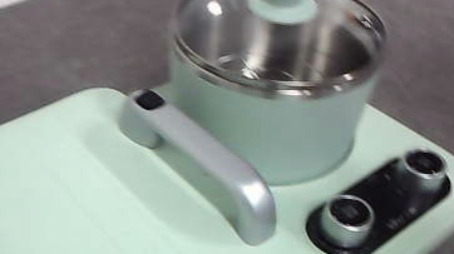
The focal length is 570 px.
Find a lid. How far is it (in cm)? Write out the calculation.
Position in the image: (274, 31)
Edges: (173, 26), (384, 31)
Size in the image = √((384 − 173)² + (31 − 26)²) = 211 px
Actual size ≈ 15.1 cm
Distance = focal length × actual size ÷ size in the image = 570 × 15.1 ÷ 211 = 40.8 cm
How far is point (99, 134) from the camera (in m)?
0.42
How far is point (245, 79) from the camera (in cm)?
37.4
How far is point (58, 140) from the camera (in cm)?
41.6
